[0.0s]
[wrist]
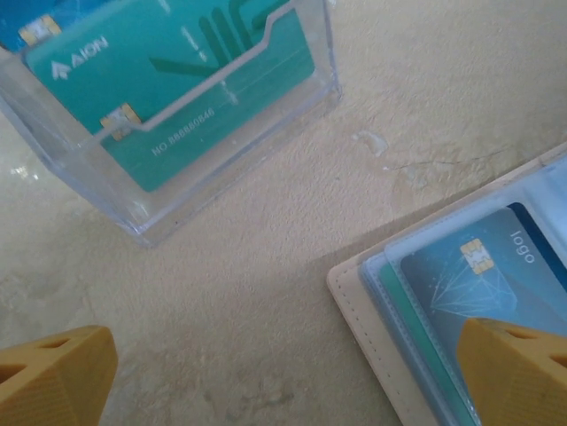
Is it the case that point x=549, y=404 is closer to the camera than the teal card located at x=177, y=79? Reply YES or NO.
YES
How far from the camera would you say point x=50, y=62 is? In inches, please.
about 4 inches
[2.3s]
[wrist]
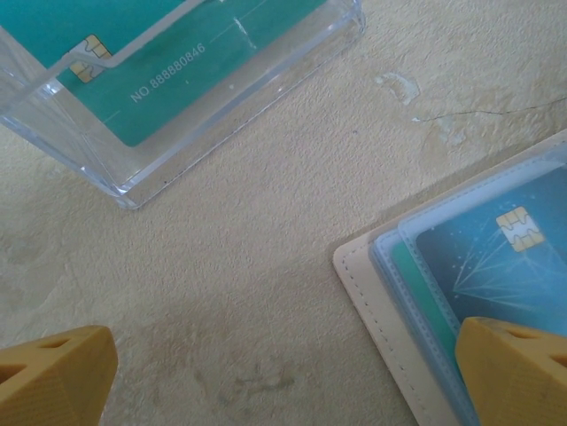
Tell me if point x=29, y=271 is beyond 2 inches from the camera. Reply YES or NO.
YES
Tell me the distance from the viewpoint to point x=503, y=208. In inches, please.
about 4 inches
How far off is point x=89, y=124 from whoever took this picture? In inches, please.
about 4 inches
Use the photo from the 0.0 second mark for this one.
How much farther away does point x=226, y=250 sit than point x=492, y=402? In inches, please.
about 2 inches
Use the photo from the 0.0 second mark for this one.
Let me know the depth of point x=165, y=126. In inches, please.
about 5 inches
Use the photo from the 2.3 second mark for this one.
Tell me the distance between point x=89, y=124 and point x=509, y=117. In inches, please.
about 5 inches
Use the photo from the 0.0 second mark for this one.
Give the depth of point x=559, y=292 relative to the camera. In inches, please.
about 5 inches
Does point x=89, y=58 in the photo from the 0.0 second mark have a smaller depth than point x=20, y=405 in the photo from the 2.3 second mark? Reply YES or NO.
NO
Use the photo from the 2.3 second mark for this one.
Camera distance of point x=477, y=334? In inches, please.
about 3 inches
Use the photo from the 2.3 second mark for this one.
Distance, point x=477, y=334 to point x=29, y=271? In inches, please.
about 6 inches
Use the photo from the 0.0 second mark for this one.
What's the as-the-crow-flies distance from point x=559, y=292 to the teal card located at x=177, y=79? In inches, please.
about 6 inches
